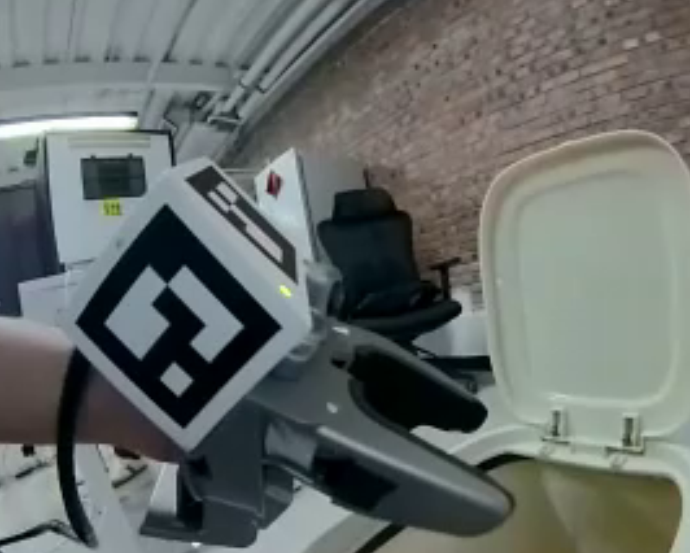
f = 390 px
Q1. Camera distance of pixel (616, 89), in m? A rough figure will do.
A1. 1.49

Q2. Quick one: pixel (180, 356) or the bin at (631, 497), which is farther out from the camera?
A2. bin at (631, 497)

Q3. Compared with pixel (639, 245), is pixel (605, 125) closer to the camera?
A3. No.

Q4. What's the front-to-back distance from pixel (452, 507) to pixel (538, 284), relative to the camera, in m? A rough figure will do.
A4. 0.17

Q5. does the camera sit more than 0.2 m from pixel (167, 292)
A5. No.

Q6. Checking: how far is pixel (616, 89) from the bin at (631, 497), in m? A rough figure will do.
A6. 1.92

